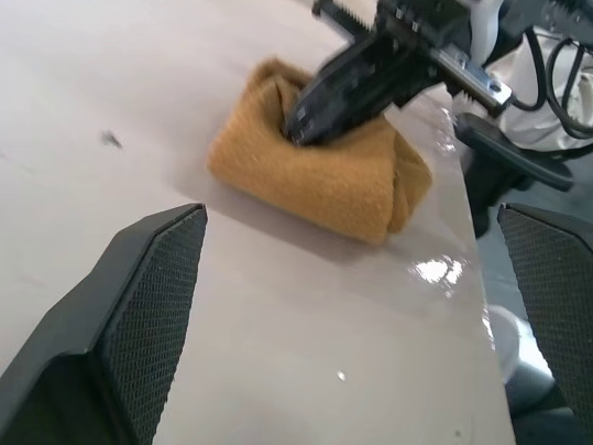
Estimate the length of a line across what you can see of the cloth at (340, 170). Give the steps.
Actual span ≈ 8.9 cm
Edge pixels: (235, 110), (412, 212)
Apparent span = √((412 − 235)² + (212 − 110)²) = 204 px
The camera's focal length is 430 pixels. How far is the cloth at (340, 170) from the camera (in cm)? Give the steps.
Depth = focal length × actual span ÷ apparent span = 430 × 8.9 ÷ 204 = 18.8 cm
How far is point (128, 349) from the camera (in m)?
0.063
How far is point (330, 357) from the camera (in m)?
0.139
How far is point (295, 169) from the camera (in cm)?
17.4
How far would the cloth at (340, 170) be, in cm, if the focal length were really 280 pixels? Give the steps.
Depth = focal length × actual span ÷ apparent span = 280 × 8.9 ÷ 204 = 12.2 cm
